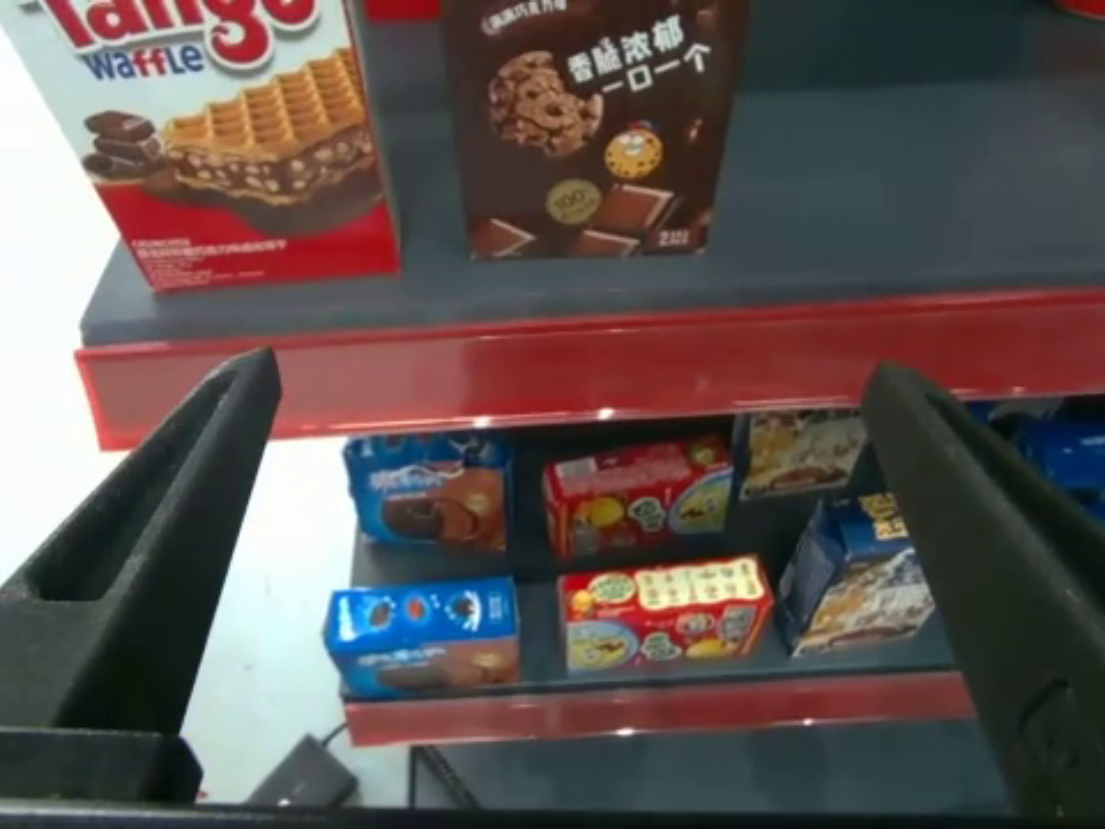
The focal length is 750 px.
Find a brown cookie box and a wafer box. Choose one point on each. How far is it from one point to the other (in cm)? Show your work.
Brown cookie box: at (590, 127), depth ≈ 23.7 cm
Wafer box: at (206, 93), depth ≈ 22.1 cm
Gap across the image ≈ 11.6 cm
Depth gap = 23.7 − 22.1 = 1.6 cm
Total distance = √(gap across the image² + depth gap²) = √(11.6² + 1.6²) = 11.7 cm
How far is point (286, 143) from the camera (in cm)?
23.7
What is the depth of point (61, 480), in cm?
133.4
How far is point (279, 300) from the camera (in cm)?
28.7
